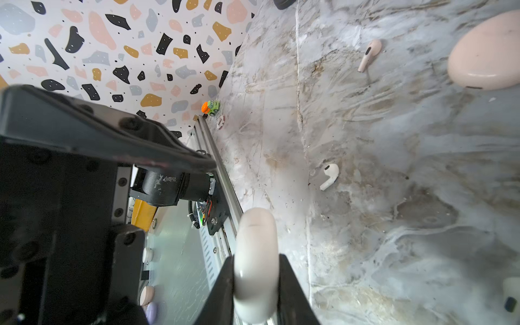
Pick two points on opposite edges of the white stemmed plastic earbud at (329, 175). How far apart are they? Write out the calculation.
Actual size ≈ 2.7 cm
Edges: (327, 187), (333, 163)
Size in the image = √((333 - 327)² + (187 - 163)²) = 25 px
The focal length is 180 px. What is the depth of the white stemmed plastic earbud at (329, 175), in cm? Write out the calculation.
Depth = focal length × actual size / size in the image = 180 × 2.7 / 25 = 19.4 cm
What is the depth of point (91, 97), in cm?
51.8
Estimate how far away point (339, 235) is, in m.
0.190
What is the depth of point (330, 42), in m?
0.265
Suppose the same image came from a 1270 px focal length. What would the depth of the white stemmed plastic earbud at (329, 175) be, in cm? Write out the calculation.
Depth = focal length × actual size / size in the image = 1270 × 2.7 / 25 = 137.2 cm
